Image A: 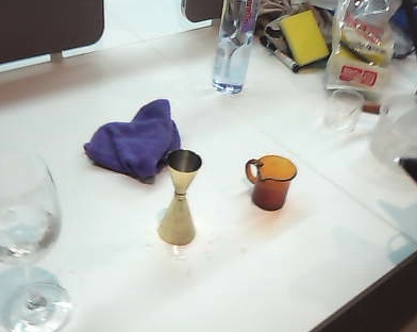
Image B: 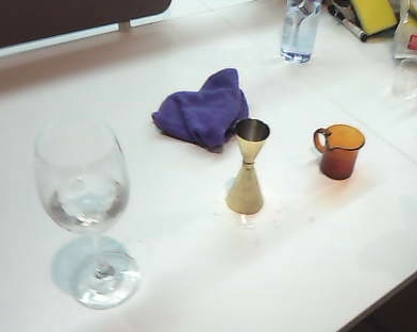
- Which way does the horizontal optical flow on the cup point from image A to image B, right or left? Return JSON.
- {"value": "right"}
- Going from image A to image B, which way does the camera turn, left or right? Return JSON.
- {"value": "left"}
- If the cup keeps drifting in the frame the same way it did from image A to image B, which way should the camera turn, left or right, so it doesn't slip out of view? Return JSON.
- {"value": "right"}
